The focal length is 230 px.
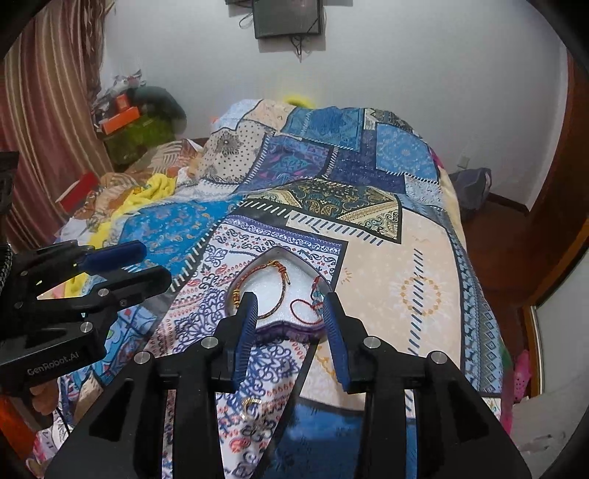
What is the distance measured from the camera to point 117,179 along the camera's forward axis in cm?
83.6

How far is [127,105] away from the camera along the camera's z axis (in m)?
1.037

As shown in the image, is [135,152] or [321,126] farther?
[135,152]

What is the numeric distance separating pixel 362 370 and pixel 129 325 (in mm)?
257

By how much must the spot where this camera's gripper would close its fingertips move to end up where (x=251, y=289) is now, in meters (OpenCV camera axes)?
(-0.035, 0.007, 0.085)

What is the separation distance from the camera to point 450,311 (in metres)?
0.208

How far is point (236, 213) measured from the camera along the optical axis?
0.310 m

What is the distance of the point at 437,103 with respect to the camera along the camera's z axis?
3.200 ft

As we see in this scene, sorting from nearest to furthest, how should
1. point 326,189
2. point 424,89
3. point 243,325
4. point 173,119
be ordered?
point 243,325 → point 326,189 → point 424,89 → point 173,119

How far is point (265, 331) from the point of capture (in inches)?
7.31

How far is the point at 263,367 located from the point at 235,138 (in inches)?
24.64

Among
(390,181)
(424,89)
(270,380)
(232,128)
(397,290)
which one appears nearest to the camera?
(270,380)

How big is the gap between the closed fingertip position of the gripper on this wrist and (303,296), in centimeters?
8.7

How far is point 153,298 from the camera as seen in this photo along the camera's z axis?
0.757 ft

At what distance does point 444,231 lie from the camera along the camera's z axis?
0.304m

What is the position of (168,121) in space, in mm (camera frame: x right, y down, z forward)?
(-951, -983, 1452)

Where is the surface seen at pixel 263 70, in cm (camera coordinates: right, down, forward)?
(-15.3, -110.5, 114.5)

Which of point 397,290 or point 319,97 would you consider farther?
point 319,97

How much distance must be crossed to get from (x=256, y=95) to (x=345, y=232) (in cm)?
142.3

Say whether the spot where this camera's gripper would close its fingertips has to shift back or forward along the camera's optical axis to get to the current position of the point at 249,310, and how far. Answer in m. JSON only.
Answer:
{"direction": "back", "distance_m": 0.025}

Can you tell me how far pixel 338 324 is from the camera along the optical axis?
3.55 inches

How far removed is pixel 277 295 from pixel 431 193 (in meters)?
0.519

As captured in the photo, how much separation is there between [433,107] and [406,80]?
245 millimetres

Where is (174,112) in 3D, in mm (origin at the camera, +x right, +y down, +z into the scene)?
(-871, -1009, 1389)

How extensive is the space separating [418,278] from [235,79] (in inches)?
62.54

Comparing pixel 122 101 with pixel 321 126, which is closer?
pixel 321 126

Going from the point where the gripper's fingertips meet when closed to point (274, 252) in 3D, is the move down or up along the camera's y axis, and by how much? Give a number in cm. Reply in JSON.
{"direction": "up", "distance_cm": 2.7}
